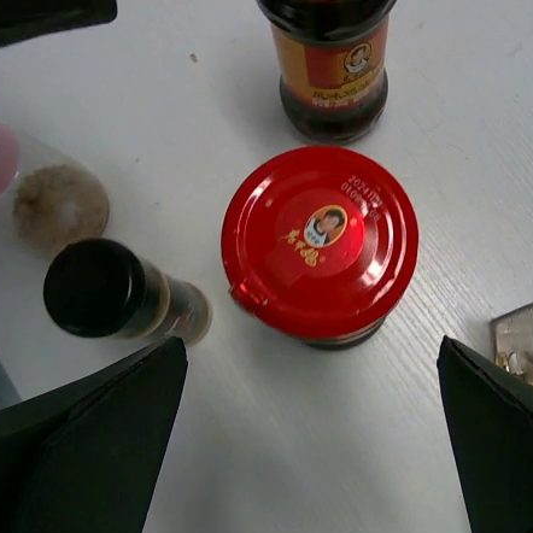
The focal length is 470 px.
Aligning the TCP with the small pink-lidded bottle located at 12,183 requires a shift to the left.
The remaining forward travel before the fingers are even with the small pink-lidded bottle located at 12,183 is 10.4cm.
To be level with the dark black-capped bottle located at 328,41, the gripper must still advance 13.0cm.
The red lid located at 321,234 lies roughly 3.7cm from the fingertips.
